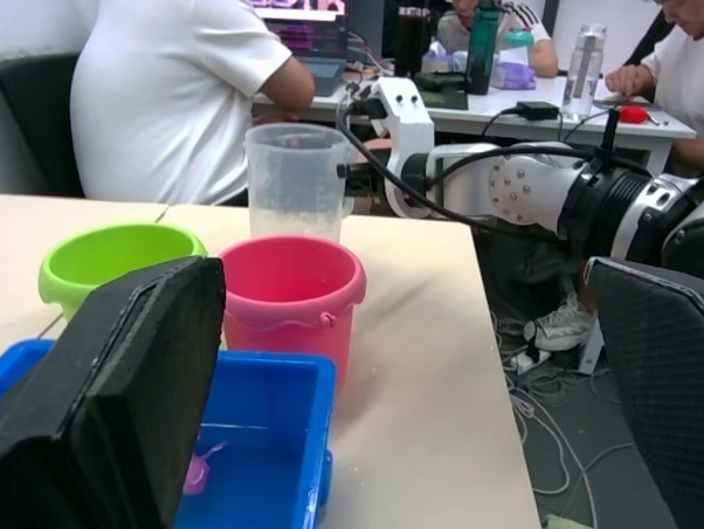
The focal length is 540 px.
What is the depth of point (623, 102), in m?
1.254
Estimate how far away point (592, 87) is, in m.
1.123
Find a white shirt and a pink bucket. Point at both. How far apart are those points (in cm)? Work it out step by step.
White shirt: pixel (180, 54), depth ≈ 90.8 cm
Pink bucket: pixel (295, 287), depth ≈ 43.6 cm
Offset in the image plane ≈ 48.2 cm
Depth offset = 90.8 − 43.6 = 47.2 cm
Straight-line distance = √(offset in the image plane² + depth offset²) = √(48.2² + 47.2²) = 67.5 cm
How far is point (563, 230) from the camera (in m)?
0.363
